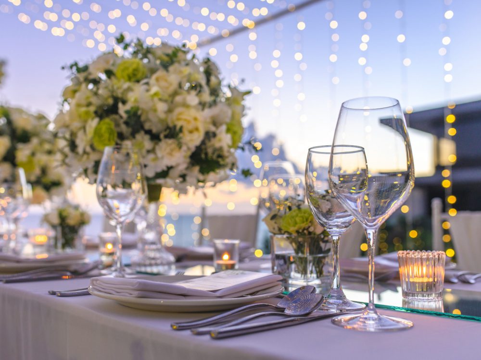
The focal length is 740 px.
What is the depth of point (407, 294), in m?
1.029
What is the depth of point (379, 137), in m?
0.874
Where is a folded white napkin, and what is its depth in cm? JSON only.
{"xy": [190, 286], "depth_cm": 96.6}
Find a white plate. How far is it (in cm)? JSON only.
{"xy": [186, 303], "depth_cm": 86.6}
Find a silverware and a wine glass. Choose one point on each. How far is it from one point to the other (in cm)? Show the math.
Silverware: at (272, 325), depth ≈ 81.0 cm
Wine glass: at (377, 183), depth ≈ 86.2 cm
Offset across the image ≈ 19.8 cm
Depth offset = 86.2 - 81.0 = 5.2 cm
Distance = √(offset across the image² + depth offset²) = √(19.8² + 5.2²) = 20.5 cm
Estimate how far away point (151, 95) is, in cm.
142.5
